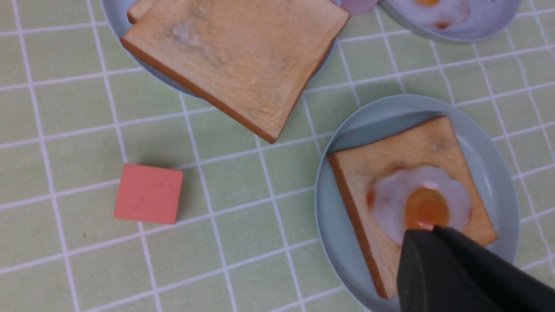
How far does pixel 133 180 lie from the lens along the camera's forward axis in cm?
25.2

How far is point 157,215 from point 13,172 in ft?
0.346

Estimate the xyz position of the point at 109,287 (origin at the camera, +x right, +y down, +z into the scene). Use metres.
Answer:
(-0.116, 0.086, 0.267)

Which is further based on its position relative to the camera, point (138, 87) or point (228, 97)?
point (138, 87)

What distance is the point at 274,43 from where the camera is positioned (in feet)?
0.952

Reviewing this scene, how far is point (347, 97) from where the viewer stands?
1.153 feet

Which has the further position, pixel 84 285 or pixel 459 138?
pixel 459 138

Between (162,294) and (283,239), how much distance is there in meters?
0.097

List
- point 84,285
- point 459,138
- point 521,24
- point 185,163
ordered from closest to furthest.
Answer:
1. point 84,285
2. point 185,163
3. point 459,138
4. point 521,24

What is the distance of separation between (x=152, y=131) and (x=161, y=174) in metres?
0.054

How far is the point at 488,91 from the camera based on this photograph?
1.310 feet

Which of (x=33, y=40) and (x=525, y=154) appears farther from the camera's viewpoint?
(x=525, y=154)

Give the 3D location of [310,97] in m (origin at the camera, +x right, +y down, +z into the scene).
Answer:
(0.027, -0.055, 0.340)

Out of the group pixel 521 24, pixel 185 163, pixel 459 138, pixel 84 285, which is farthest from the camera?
pixel 521 24

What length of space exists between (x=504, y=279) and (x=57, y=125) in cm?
28.8

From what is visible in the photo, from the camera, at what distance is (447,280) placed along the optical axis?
0.276 feet

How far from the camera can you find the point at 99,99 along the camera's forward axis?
0.954 ft

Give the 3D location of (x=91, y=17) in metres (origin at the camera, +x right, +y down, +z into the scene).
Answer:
(-0.145, -0.111, 0.302)

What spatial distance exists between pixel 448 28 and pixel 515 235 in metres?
0.209

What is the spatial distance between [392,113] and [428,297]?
28.9 centimetres

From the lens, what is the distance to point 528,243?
0.374 metres

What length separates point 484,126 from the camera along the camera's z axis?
38.9cm

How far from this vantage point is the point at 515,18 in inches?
17.03
